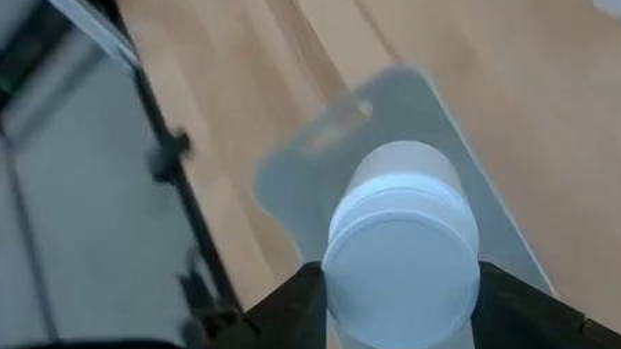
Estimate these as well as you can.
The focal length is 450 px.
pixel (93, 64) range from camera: 56.1 centimeters
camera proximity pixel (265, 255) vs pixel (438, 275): pixel (438, 275)
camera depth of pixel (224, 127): 43.5 centimeters
